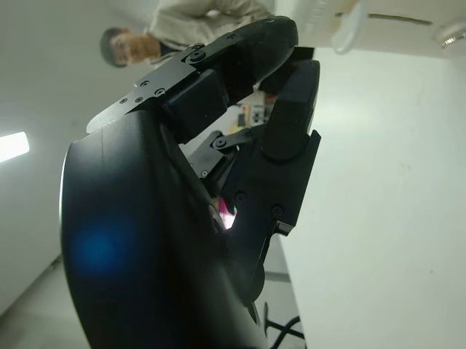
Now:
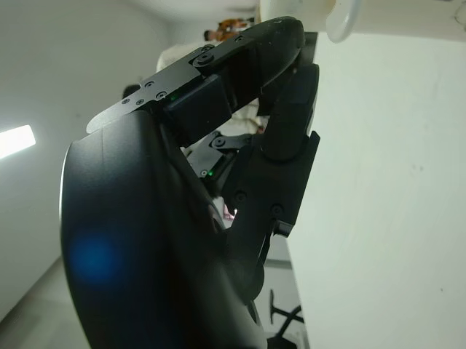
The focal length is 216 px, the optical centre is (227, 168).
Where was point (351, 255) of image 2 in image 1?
[348, 254]
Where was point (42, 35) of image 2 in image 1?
[44, 44]
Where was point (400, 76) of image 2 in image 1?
[389, 89]
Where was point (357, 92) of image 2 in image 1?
[351, 104]
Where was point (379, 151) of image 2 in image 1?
[373, 155]
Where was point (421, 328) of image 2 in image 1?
[415, 312]
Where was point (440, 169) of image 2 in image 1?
[426, 167]
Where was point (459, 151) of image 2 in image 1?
[442, 150]
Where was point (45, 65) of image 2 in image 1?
[45, 74]
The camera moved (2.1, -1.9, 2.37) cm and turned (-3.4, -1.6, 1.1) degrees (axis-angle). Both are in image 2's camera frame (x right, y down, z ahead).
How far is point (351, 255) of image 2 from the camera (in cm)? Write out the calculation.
Match in image 1: (348, 254)
Lens distortion: small
Without the rotation = (348, 254) rotated by (3.4, 1.6, -1.1) degrees = (355, 238)
Disparity in y = 238 − 255 = -17 px
Pixels from centre = 238 − 168 = 70 px
Depth = (focal length × move down − pixels from centre × move ahead) ÷ disparity = (216 × (-1.9) − 70 × 2.37) ÷ (-17) = (-410.4 − 165.9) ÷ (-17) = -576.3 ÷ (-17) = 33.9 cm
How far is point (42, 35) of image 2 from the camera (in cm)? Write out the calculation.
Match in image 1: (44, 44)
Lens distortion: small
Without the rotation = (44, 44) rotated by (3.4, 1.6, -1.1) degrees = (45, 33)
Disparity in x = 45 − 42 = 3 px, too small to triangulate
Depth by eye ≈ 222.8 cm
